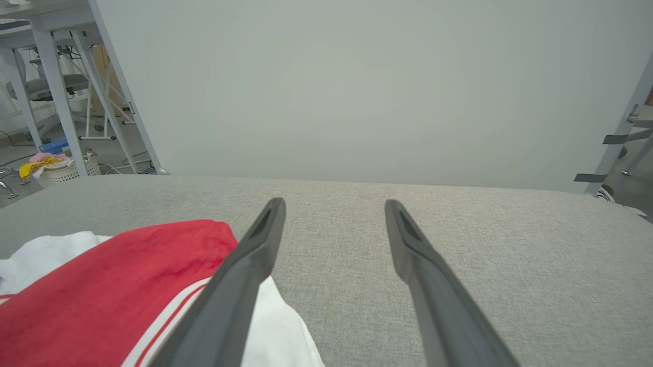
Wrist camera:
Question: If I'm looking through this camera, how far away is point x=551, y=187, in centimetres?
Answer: 57.6 cm

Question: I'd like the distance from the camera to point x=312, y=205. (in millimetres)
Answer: 357 mm

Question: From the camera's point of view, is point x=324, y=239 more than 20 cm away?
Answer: Yes

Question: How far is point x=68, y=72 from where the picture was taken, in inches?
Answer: 80.8 in

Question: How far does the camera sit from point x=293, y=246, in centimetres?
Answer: 28.2 cm

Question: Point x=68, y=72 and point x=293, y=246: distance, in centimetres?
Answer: 299.1 cm

